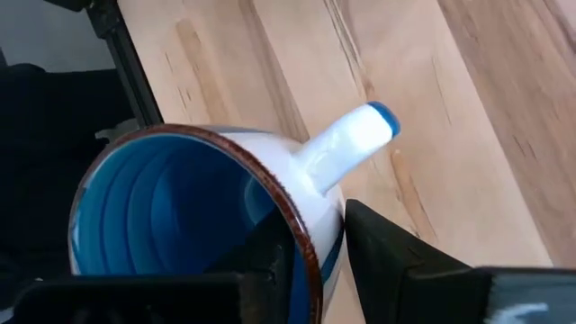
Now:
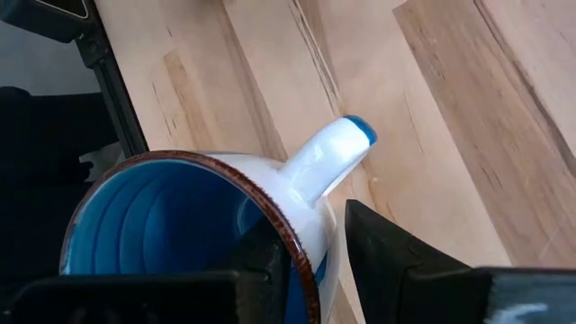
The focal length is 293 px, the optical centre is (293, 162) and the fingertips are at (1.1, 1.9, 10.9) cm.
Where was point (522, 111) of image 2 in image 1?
[565, 75]
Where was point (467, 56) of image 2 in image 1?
[505, 14]
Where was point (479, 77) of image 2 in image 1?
[517, 38]
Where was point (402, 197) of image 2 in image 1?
[426, 170]
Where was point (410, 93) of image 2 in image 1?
[439, 58]
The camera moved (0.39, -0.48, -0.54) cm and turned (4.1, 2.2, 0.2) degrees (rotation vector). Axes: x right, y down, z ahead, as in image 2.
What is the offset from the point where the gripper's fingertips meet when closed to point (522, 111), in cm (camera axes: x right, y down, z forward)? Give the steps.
Match in image 1: (565, 75)
Lens distortion: small
With the camera's turn undone = (565, 75) rotated by (-4.1, -2.2, -0.2) degrees = (540, 99)
Disparity in x = 540 − 522 = 18 px
Pixels from centre = 540 − 293 = 247 px
Depth = (focal length × move right − pixels from centre × move ahead) ÷ disparity = (293 × 0.39 − 247 × (-0.54)) ÷ 18 = (114.27 − (-133.38)) ÷ 18 = 247.65 ÷ 18 = 13.8 cm
Right of the camera ≈ 11.0 cm
Down from the camera ≈ -2.5 cm
From the fingertips = (right, down, depth) − fingertips = (11.0, -2.5, 13.8) − (1.1, 1.9, 10.9) = (9.9, -4.4, 2.9) cm
Is that point where the fingertips would close? no
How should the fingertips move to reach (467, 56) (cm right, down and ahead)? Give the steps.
Match in image 1: (505, 14)
Lens distortion: small
With the camera's turn undone = (505, 14) rotated by (-4.1, -2.2, -0.2) degrees = (481, 42)
Disparity in x = 481 − 467 = 14 px
Pixels from centre = 481 − 293 = 188 px
Depth = (focal length × move right − pixels from centre × move ahead) ÷ disparity = (293 × 0.39 − 188 × (-0.54)) ÷ 14 = (114.27 − (-101.52)) ÷ 14 = 215.79 ÷ 14 = 15.4 cm
Right of the camera ≈ 9.3 cm
Down from the camera ≈ -5.7 cm
From the fingertips = (right, down, depth) − fingertips = (9.3, -5.7, 15.4) − (1.1, 1.9, 10.9) = (8.2, -7.6, 4.5) cm
Is that point where the fingertips would close? no
